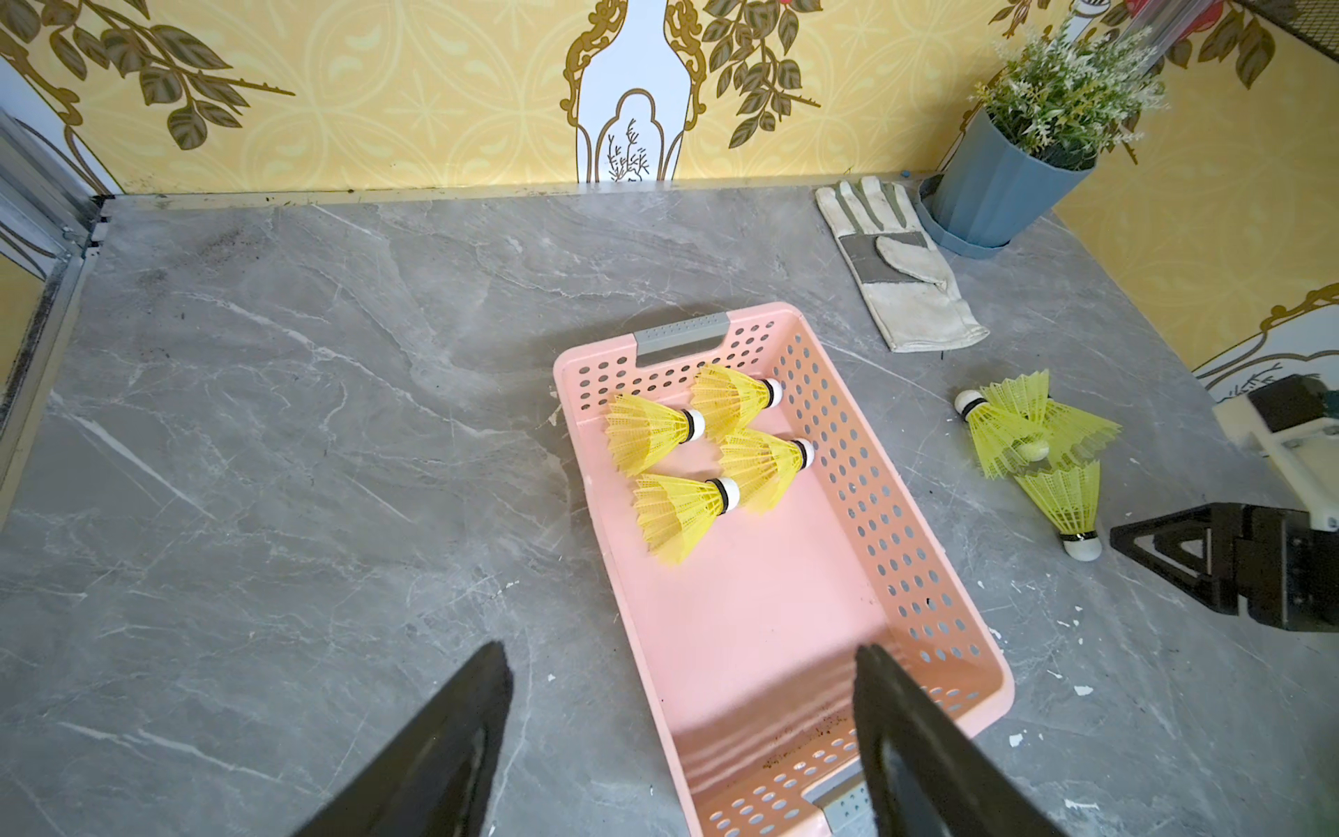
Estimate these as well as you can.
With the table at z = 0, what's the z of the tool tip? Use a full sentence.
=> The tool tip's height over the table is 10.1 inches.
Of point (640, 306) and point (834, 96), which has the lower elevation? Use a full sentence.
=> The one that's lower is point (640, 306).
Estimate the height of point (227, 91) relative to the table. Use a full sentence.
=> Point (227, 91) is 3.1 inches above the table.
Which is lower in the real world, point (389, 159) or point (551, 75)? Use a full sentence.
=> Of point (389, 159) and point (551, 75), point (389, 159) is lower.
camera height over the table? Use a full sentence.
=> The camera is 14.3 inches above the table.
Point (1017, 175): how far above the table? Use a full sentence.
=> Measured up from the table, point (1017, 175) is at 4.2 inches.
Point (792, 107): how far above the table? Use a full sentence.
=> Point (792, 107) is 2.7 inches above the table.
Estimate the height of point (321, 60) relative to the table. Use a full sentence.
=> Measured up from the table, point (321, 60) is at 4.1 inches.
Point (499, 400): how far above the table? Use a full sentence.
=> Measured up from the table, point (499, 400) is at 0.0 inches.
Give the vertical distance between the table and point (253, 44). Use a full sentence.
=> Point (253, 44) is 4.5 inches above the table.
